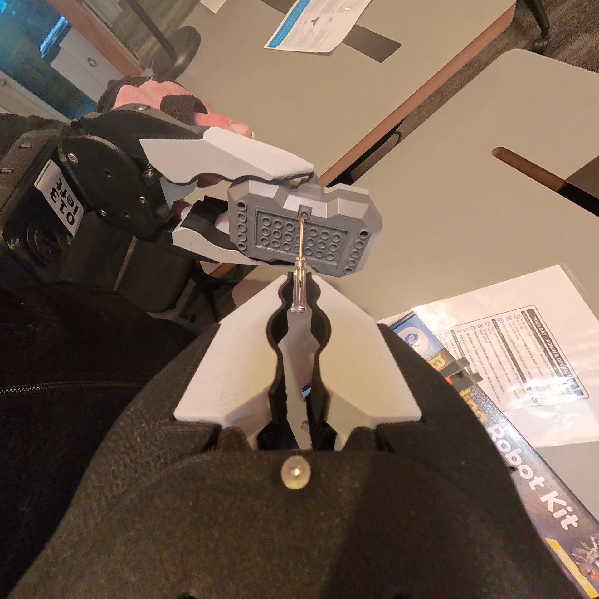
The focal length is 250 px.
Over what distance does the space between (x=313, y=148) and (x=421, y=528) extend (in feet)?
2.005

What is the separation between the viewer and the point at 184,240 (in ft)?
0.660

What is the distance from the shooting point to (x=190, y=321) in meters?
1.688

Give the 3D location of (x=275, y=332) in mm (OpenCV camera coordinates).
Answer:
(-9, 13, 98)

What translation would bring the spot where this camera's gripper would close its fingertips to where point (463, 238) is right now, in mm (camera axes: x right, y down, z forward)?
(278, -88, 273)

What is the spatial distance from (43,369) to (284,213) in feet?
0.732

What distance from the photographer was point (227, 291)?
5.507 feet

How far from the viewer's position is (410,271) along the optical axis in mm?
451

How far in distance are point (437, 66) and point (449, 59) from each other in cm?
1.9

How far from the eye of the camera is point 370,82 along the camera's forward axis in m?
0.512

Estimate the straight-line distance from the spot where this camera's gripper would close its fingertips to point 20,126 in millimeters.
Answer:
349

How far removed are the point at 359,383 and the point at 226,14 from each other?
136.5cm

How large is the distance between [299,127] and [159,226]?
516 mm

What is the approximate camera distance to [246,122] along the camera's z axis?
67.3 cm

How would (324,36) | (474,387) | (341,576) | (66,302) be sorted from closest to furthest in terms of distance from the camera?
(341,576), (66,302), (474,387), (324,36)

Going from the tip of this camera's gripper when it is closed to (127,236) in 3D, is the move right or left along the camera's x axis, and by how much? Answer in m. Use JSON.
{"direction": "left", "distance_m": 0.908}

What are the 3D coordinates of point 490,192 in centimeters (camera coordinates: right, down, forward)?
(32.4, -18.2, 42.6)

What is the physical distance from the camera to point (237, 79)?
2.460ft

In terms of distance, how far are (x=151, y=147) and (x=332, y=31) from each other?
745 mm

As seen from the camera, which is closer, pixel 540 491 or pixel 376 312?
pixel 540 491

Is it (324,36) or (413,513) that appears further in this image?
(324,36)

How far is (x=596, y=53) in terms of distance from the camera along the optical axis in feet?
3.546

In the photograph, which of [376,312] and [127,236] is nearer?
[376,312]

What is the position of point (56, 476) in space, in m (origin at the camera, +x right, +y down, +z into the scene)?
(-0.169, 0.123, 0.175)

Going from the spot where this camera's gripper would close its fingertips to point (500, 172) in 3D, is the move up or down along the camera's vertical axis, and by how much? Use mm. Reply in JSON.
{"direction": "up", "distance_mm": 200}

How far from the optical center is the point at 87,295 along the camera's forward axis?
306 millimetres

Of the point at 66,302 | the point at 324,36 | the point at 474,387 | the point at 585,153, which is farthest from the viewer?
the point at 324,36
